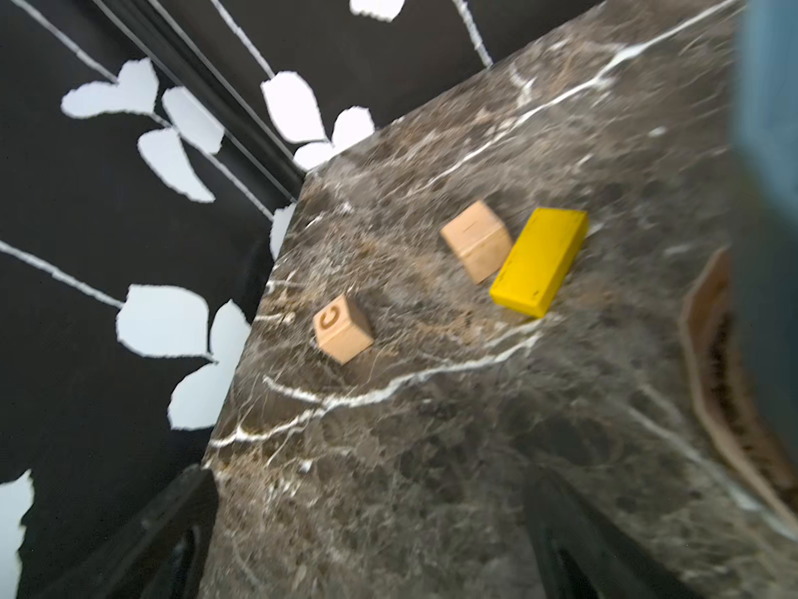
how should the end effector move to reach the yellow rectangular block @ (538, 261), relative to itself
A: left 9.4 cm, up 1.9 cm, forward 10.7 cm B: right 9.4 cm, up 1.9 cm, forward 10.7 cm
B
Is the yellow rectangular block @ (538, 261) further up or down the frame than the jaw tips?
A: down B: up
B
